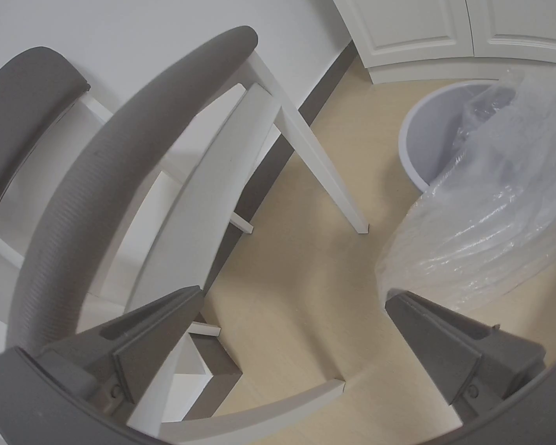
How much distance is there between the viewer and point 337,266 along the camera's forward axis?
447mm

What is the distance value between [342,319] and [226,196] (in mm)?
369

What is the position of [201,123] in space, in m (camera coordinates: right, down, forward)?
(-0.219, -0.269, 0.502)

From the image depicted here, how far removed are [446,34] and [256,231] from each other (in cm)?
86.9

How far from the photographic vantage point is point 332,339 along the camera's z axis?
1.251 feet

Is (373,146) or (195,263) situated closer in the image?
(195,263)

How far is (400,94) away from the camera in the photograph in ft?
1.796

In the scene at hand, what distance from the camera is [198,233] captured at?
0.128m

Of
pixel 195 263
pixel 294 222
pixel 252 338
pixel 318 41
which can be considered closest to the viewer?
pixel 195 263

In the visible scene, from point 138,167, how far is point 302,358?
46.2cm

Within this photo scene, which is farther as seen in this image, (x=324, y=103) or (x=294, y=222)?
(x=324, y=103)

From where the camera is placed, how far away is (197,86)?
9.9 centimetres

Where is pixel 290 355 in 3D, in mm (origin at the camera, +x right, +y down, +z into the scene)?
(23, 298, 415)

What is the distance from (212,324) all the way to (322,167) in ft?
1.850

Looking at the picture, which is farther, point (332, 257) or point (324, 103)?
point (324, 103)

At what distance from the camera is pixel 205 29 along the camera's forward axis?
40.1cm

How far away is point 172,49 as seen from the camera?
0.376 meters

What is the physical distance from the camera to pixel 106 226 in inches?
2.79

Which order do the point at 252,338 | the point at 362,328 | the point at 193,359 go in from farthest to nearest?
the point at 252,338 > the point at 193,359 > the point at 362,328

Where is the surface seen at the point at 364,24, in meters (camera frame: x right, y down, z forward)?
(0.276, -0.638, 0.427)

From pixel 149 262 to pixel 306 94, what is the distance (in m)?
0.830

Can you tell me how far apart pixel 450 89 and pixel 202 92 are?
0.321 metres

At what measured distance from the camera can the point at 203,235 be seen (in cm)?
13.0
